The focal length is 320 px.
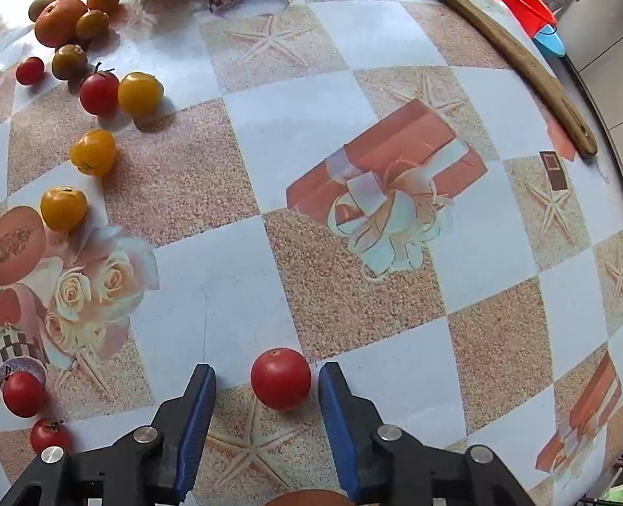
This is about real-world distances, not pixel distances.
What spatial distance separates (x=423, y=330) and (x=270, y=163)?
0.315 feet

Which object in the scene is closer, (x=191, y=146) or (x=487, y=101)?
(x=191, y=146)

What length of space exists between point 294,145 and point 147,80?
7.4cm

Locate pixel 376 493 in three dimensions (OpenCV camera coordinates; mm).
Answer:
(18, 55, 59)

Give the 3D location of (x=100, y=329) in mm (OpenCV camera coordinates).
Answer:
(-90, 31, 113)

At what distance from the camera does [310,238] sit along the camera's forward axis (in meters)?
0.13

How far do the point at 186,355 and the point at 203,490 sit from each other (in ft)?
0.21

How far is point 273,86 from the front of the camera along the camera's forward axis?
0.459ft

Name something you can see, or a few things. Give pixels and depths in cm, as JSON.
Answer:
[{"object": "red tomato", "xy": [280, 378], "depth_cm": 10.5}]

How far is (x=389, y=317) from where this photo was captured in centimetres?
12.9

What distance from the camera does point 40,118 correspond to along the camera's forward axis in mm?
125

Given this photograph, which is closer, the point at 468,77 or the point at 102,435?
the point at 102,435

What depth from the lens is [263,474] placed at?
11.2 cm

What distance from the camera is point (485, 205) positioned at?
0.470ft

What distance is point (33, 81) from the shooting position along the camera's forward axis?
0.12 metres

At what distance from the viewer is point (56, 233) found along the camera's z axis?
11.7cm

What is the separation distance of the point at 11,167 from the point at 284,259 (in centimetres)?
16.7
